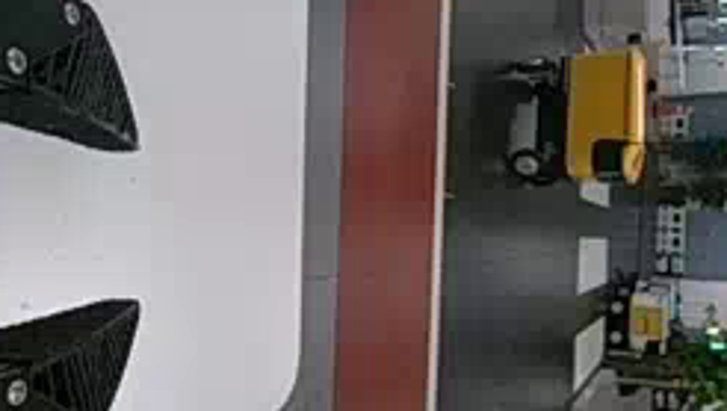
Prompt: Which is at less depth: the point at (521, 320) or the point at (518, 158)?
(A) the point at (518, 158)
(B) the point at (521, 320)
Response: (A) the point at (518, 158)

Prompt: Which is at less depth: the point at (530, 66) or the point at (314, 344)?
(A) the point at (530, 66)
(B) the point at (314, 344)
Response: (B) the point at (314, 344)

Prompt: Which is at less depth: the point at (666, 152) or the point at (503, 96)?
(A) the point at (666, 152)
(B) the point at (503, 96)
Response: (B) the point at (503, 96)

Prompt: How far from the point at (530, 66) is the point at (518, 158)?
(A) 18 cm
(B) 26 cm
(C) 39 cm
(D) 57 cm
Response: (D) 57 cm

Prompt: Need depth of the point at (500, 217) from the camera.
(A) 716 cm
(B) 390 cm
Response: (B) 390 cm

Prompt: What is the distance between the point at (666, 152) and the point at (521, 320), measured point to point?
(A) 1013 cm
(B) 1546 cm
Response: (A) 1013 cm

